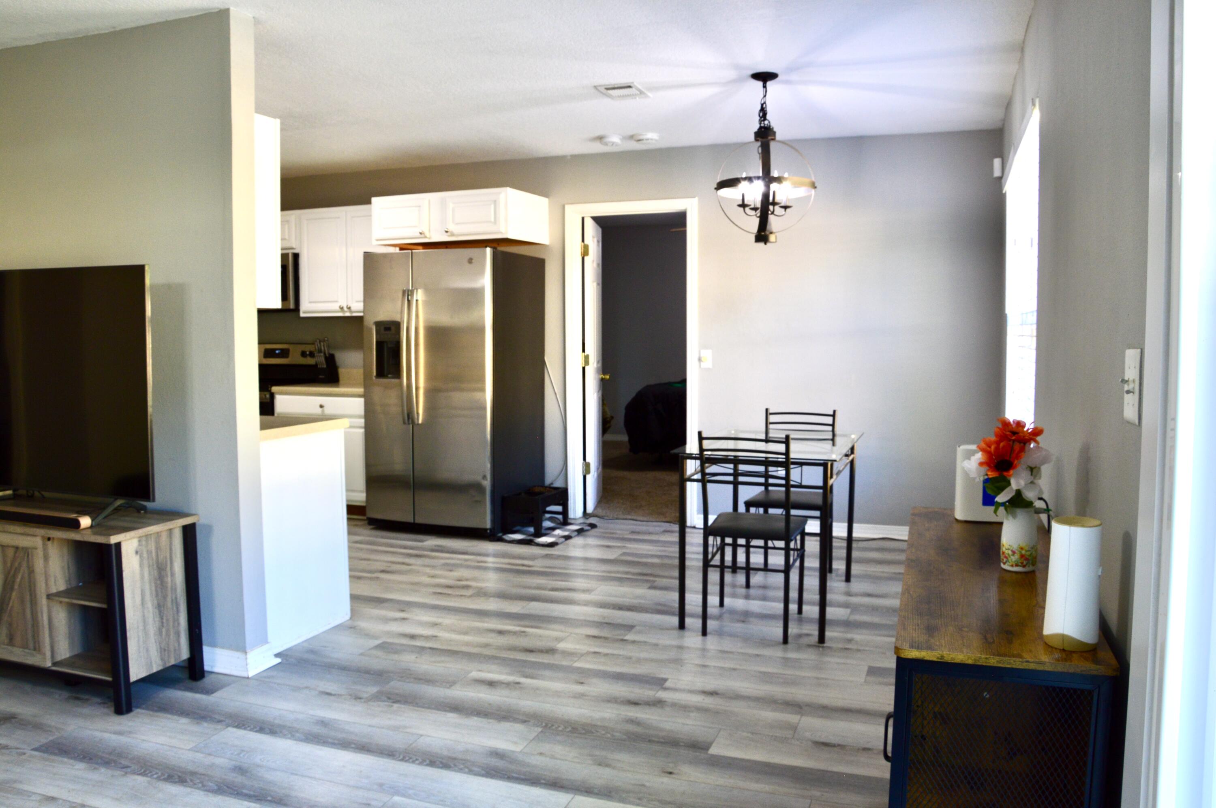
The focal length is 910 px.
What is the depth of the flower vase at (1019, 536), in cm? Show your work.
Edges: (1019, 508), (1019, 571)
True span ≈ 13.6 cm
Span in the image = 571 - 508 = 63 px
Distance = focal length * true span / span in the image = 910 * 13.6 / 63 = 196.4 cm
